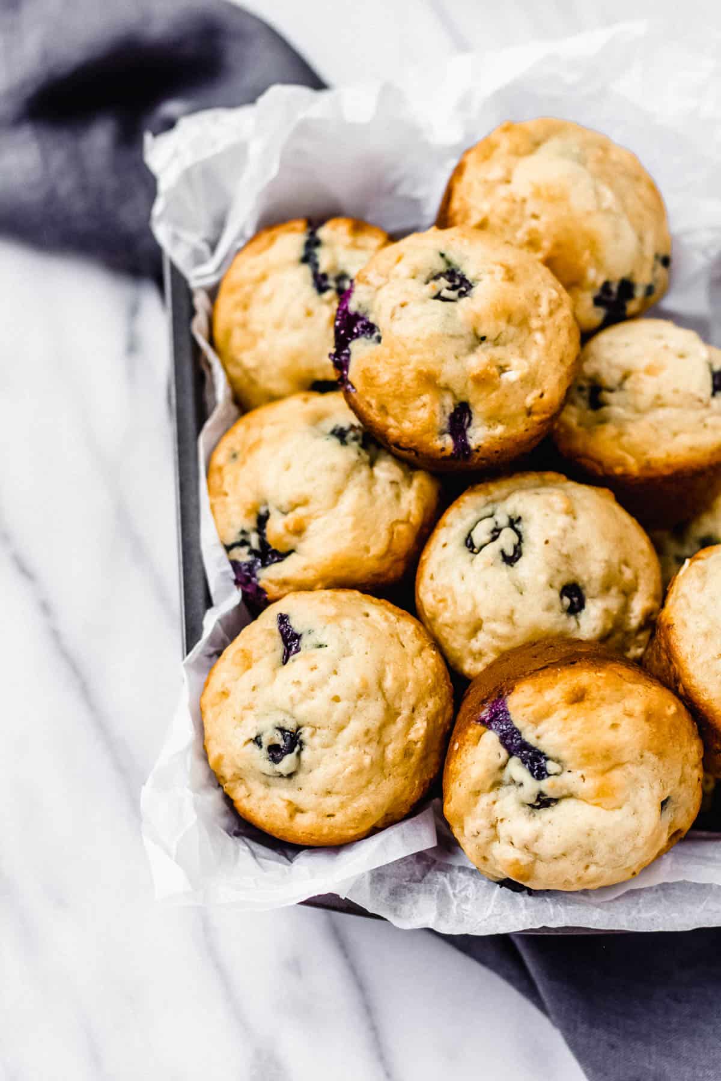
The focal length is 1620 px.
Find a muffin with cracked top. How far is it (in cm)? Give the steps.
Pixel: (328, 717)
Edge pixels: (258, 825), (397, 609)
Apparent size = √((397 − 258)² + (825 − 609)²) = 257 px
Actual size ≈ 7.2 cm
Distance from the camera = focal length × actual size / apparent size = 1620 × 7.2 / 257 = 45.4 cm
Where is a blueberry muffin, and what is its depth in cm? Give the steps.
Pixel: (569, 769)
Edge pixels: (443, 793), (699, 745)
Apparent size = √((699 − 443)² + (793 − 745)²) = 260 px
Actual size ≈ 6.8 cm
Distance from the camera = focal length × actual size / apparent size = 1620 × 6.8 / 260 = 42.4 cm
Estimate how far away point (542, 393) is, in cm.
45.7
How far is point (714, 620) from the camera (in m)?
0.443
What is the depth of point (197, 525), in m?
0.504
